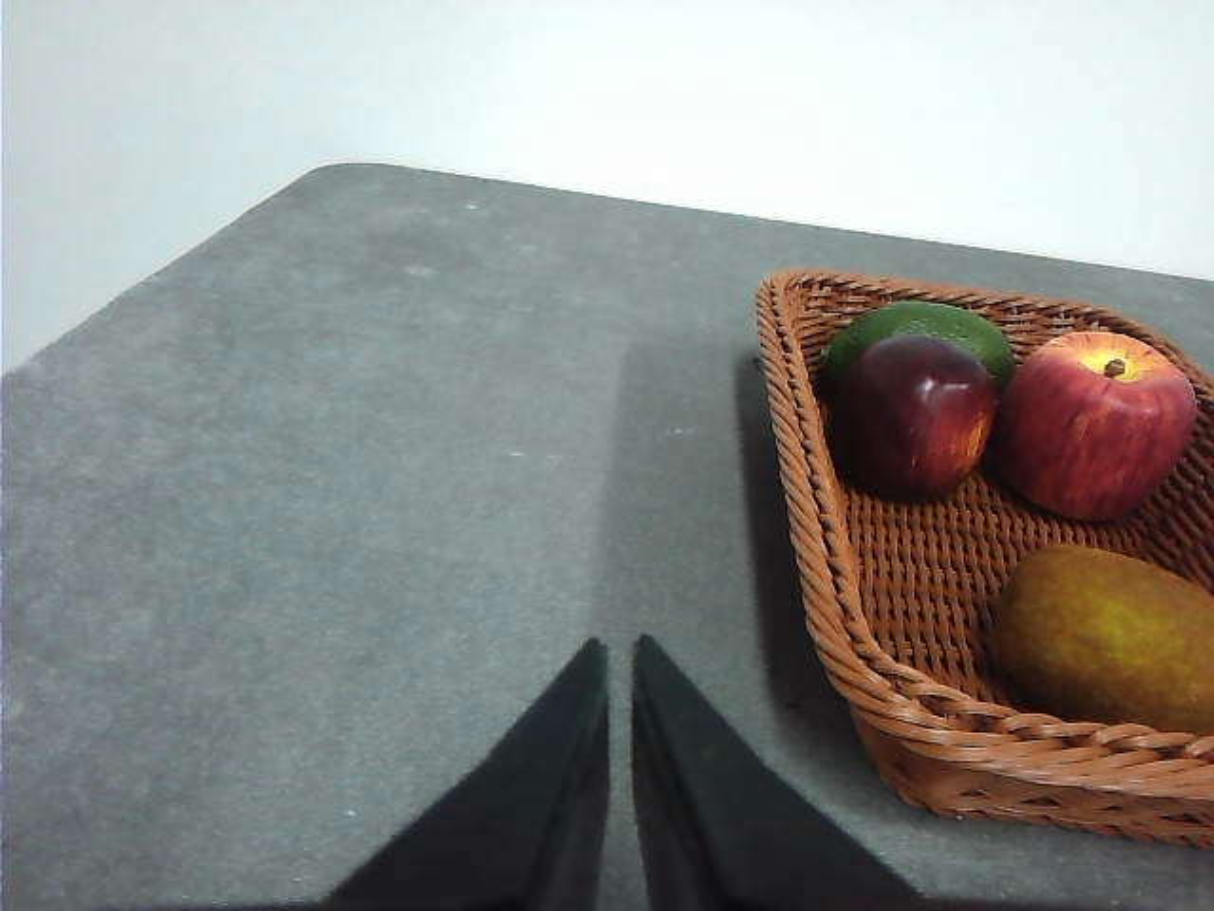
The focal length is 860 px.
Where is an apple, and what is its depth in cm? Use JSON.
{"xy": [1097, 412], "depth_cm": 32.9}
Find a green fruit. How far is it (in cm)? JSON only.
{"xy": [1103, 636], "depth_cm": 24.7}
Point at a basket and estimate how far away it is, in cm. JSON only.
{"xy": [903, 579], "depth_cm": 32.4}
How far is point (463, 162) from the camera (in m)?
0.685
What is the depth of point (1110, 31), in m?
0.612
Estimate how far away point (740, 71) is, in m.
0.640
